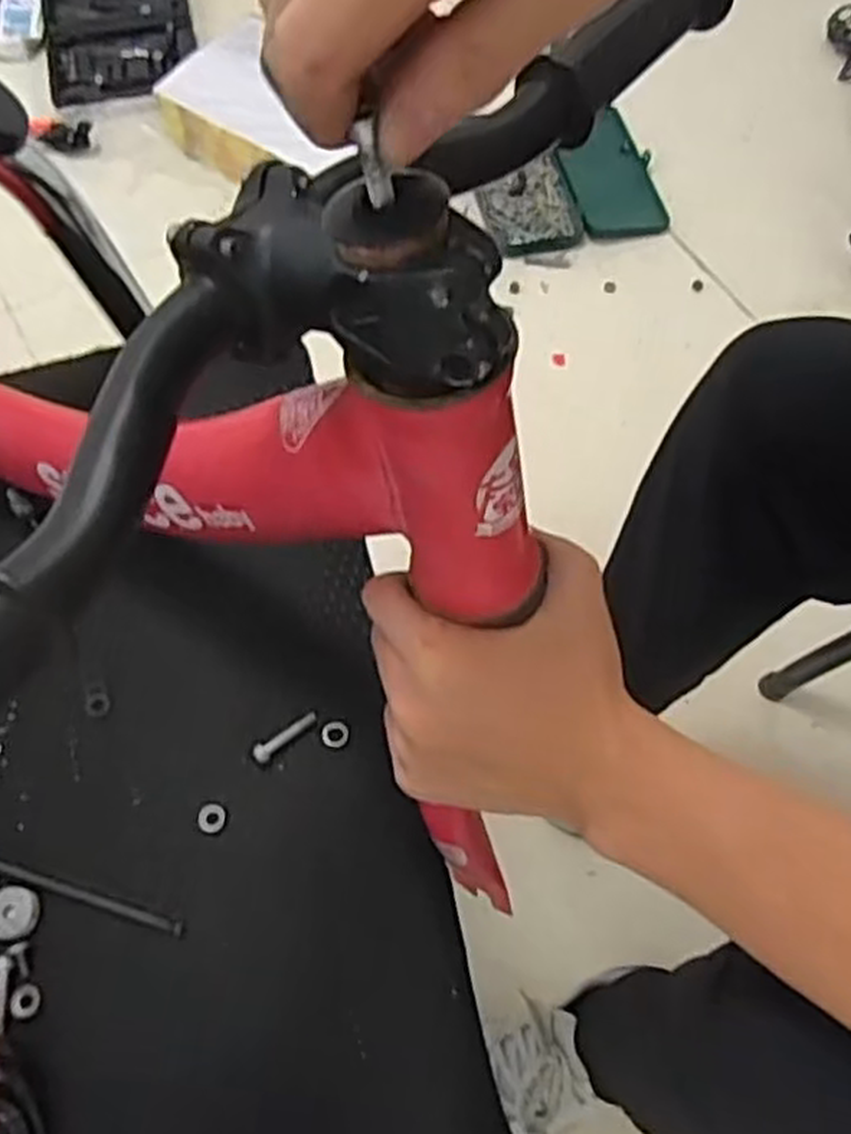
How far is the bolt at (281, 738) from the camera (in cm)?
43.5
